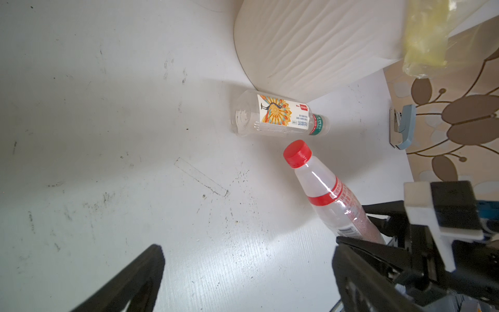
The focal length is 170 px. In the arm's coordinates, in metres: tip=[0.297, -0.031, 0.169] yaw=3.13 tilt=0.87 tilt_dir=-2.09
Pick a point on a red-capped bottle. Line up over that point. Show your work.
Red-capped bottle: pixel (336, 206)
Going straight down, the gripper lands at: (185, 228)
Gap right in the picture ≈ 0.155 m
Gap up in the picture ≈ 0.024 m
Picture right, in the arm's axes = (cos(yaw), sin(yaw)) = (cos(3.13), sin(3.13)) = (-1.000, 0.012)
Picture up, in the arm's axes = (-sin(yaw), cos(yaw)) = (-0.012, -1.000)
Move = gap right · picture right + gap up · picture up = 0.155 · (-1.000, 0.012) + 0.024 · (-0.012, -1.000) = (-0.155, -0.022) m
Target = tip + move = (0.297, -0.031) + (-0.155, -0.022) = (0.142, -0.053) m
Length of the move = √((-0.155)² + (-0.022)²) = 0.157 m
Lined up before moving (within 0.02 m)? 0.157 ≥ 0.02, so no
